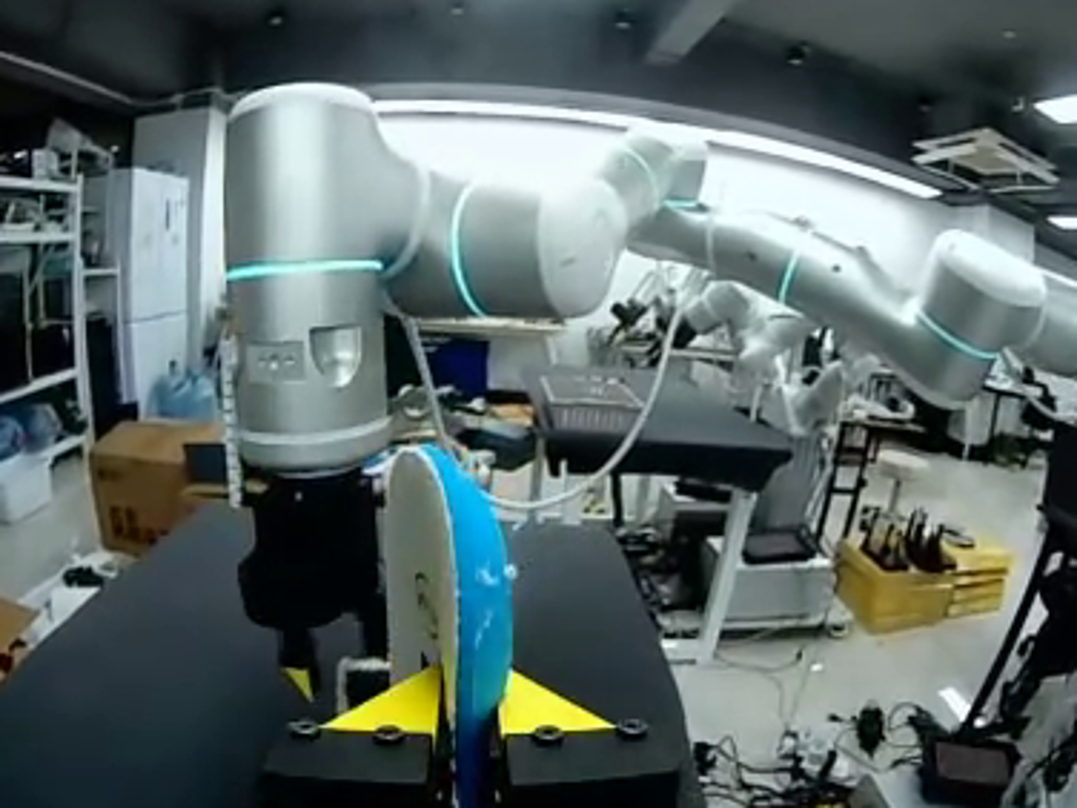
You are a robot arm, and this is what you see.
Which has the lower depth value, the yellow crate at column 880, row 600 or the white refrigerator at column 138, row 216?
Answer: the yellow crate
